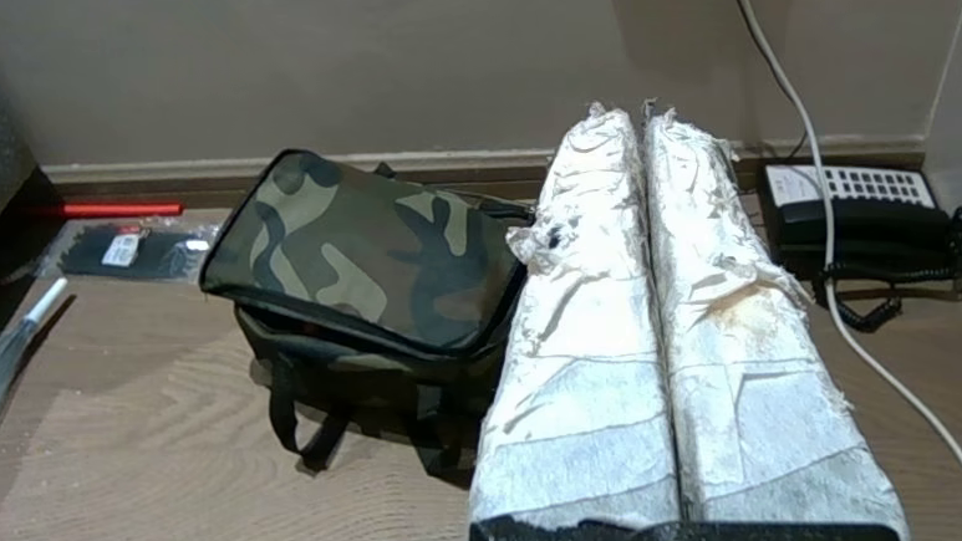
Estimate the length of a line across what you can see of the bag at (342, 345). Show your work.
Actual span ~ 31.8 cm
Opposite edges: (307, 468), (393, 174)
Span in the image = sqrt((393 - 307)**2 + (468 - 174)**2) = 306 px
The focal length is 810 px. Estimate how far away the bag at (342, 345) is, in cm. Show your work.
Depth = focal length * actual span / span in the image = 810 * 31.8 / 306 = 84.2 cm
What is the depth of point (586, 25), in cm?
93.5
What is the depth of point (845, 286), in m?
0.95
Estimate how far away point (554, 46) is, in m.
0.95
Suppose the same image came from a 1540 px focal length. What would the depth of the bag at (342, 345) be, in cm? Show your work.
Depth = focal length * actual span / span in the image = 1540 * 31.8 / 306 = 160.0 cm
